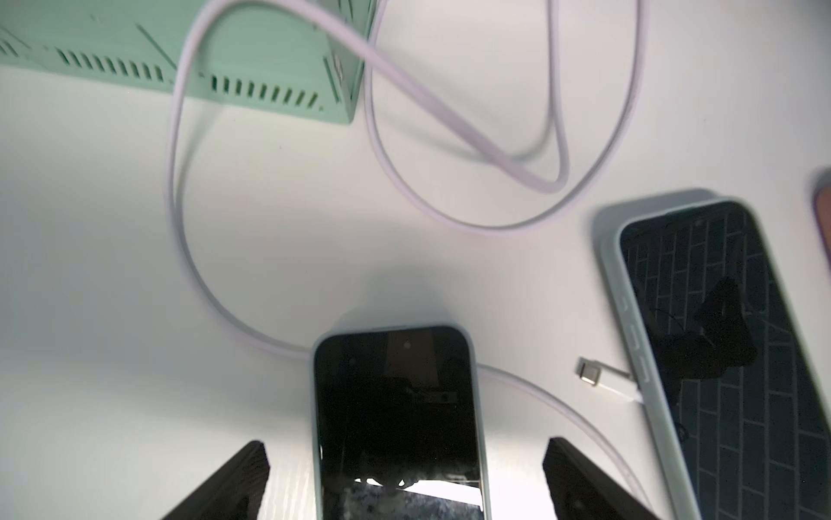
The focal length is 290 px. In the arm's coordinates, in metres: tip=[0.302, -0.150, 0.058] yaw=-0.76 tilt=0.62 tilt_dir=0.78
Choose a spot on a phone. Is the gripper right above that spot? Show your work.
Phone: pixel (399, 450)
Where the gripper would land: (404, 416)
Gap right in the picture: about -0.003 m
Gap up in the picture: about -0.013 m
Picture right, in the arm's axes = (cos(yaw), sin(yaw)) = (cos(-0.76), sin(-0.76)) = (0.725, -0.689)
Picture up, in the arm's axes = (-sin(yaw), cos(yaw)) = (0.689, 0.725)
Move = gap right * picture right + gap up * picture up = -0.003 * (0.725, -0.689) + (-0.013) * (0.689, 0.725) = (-0.011, -0.007) m
Target = tip + move = (0.302, -0.150) + (-0.011, -0.007) = (0.291, -0.157) m
Distance to move = sqrt((-0.011)^2 + (-0.007)^2) = 0.013 m
Lined up (within 0.02 m)? 0.013 < 0.02, so yes
